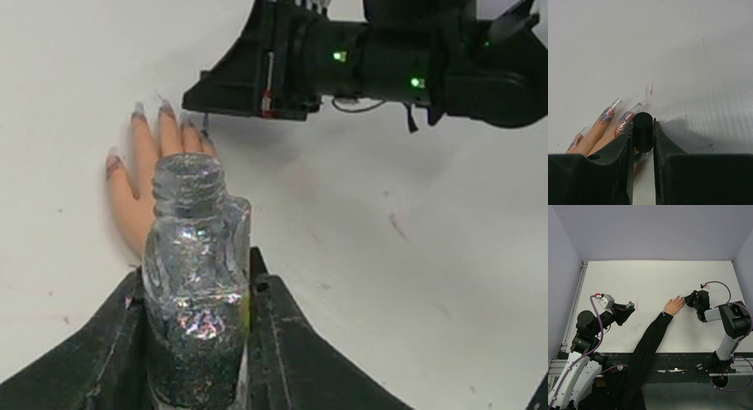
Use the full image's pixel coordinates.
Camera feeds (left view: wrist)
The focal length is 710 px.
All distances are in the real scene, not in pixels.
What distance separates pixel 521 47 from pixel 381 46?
0.095 meters

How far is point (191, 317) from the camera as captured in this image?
11.7 centimetres

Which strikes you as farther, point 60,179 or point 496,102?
point 60,179

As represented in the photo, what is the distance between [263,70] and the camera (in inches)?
20.88

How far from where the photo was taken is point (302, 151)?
62.0 cm

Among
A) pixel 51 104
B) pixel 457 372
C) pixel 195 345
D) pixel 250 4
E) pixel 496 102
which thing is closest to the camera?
pixel 195 345

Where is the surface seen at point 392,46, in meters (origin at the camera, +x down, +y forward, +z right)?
(-0.110, 0.487, 0.081)

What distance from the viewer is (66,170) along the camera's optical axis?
1.748 ft

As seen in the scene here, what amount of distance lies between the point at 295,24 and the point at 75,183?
20.3cm

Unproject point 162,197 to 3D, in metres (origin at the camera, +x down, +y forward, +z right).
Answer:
(-0.001, 0.121, -0.019)

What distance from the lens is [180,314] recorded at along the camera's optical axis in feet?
0.384

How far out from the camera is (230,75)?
21.74 inches

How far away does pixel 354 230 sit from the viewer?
0.573 m

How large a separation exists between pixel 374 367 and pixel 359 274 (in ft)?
0.261

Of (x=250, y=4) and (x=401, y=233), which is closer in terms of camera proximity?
(x=401, y=233)

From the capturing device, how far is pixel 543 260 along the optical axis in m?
0.608

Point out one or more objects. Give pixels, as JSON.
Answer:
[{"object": "uncapped glass polish bottle", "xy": [191, 232]}]

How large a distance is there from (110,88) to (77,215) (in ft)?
0.484
